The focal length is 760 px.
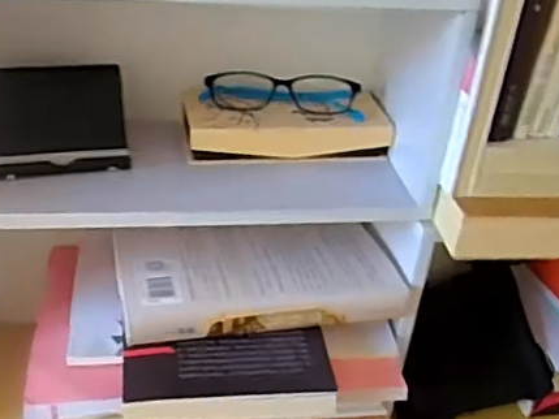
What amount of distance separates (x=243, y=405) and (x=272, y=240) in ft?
0.499

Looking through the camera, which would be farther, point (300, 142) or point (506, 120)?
point (300, 142)

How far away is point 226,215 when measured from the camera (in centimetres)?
62.4

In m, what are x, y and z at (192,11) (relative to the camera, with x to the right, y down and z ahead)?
(-0.069, -0.158, 0.599)

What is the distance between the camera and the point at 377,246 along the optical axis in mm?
633

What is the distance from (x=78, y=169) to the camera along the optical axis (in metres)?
0.567

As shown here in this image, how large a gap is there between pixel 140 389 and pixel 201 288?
0.286ft

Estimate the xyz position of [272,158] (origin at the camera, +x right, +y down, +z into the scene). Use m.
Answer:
(-0.005, -0.042, 0.620)

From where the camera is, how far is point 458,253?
0.539 m

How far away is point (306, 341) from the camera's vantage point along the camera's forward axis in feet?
1.893

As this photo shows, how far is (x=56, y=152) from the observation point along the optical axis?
22.09 inches

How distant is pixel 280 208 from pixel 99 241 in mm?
165

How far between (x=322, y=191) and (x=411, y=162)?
85mm

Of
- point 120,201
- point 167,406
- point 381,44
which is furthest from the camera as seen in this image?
point 381,44

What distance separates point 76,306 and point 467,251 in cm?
30.5

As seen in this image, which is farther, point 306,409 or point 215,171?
point 215,171

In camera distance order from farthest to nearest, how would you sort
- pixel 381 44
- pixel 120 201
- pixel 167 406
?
pixel 381 44 > pixel 120 201 > pixel 167 406

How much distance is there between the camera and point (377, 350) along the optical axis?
620 millimetres

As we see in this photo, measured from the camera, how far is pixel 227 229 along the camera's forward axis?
633 mm

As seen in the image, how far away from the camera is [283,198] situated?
635 millimetres

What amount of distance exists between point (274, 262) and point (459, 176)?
6.43 inches

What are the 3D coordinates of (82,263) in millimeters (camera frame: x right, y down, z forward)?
(-168, 46, 645)
